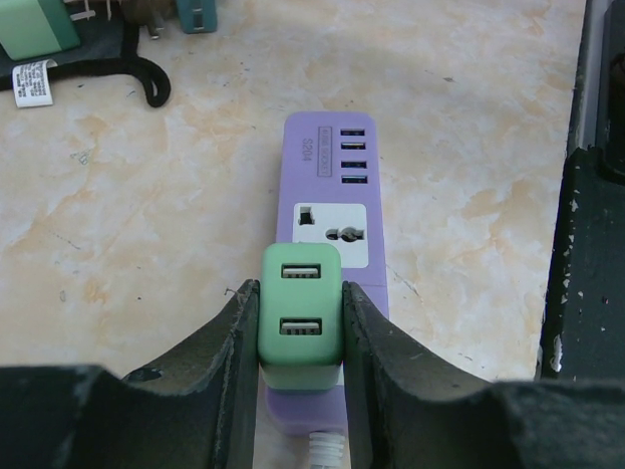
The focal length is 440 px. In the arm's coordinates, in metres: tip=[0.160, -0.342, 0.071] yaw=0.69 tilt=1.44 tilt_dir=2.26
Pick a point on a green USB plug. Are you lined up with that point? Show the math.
Green USB plug: pixel (299, 345)
Spot straight below the gripper: (302, 292)
Gap right in the image ≈ -0.001 m
Gap up in the image ≈ -0.024 m
Image right, in the arm's axes = (cos(yaw), sin(yaw)) = (cos(0.69), sin(0.69)) = (0.771, 0.637)
Image up, in the arm's axes = (-sin(yaw), cos(yaw)) = (-0.637, 0.771)
Move = gap right * image right + gap up * image up = -0.001 * (0.771, 0.637) + (-0.024) * (-0.637, 0.771) = (0.015, -0.019) m
Target = tip + move = (0.160, -0.342) + (0.015, -0.019) = (0.175, -0.361) m
Length of the move = sqrt(0.015^2 + (-0.019)^2) = 0.024 m
Lined up (within 0.02 m)? 0.024 >= 0.02, so no
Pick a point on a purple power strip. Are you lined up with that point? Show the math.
Purple power strip: pixel (328, 206)
Spot straight below the gripper: (302, 292)
Gap right in the image ≈ 0.013 m
Gap up in the image ≈ 0.057 m
Image right, in the arm's axes = (cos(yaw), sin(yaw)) = (cos(0.69), sin(0.69)) = (0.771, 0.637)
Image up, in the arm's axes = (-sin(yaw), cos(yaw)) = (-0.637, 0.771)
Move = gap right * image right + gap up * image up = 0.013 * (0.771, 0.637) + 0.057 * (-0.637, 0.771) = (-0.026, 0.052) m
Target = tip + move = (0.160, -0.342) + (-0.026, 0.052) = (0.134, -0.290) m
Length of the move = sqrt((-0.026)^2 + 0.052^2) = 0.058 m
Lined up (within 0.02 m)? 0.058 >= 0.02, so no
